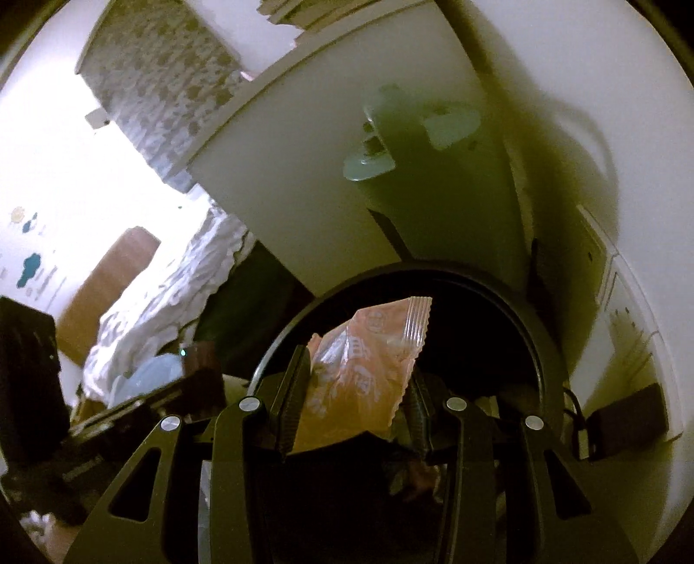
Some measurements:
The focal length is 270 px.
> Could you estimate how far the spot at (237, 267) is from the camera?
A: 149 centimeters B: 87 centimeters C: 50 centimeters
B
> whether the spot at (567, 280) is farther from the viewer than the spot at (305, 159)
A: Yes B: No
B
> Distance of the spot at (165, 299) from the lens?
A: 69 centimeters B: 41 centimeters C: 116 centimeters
C
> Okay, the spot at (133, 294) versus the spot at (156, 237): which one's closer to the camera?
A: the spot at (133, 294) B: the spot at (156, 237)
A
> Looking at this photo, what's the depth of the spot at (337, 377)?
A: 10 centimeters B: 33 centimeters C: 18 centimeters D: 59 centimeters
A
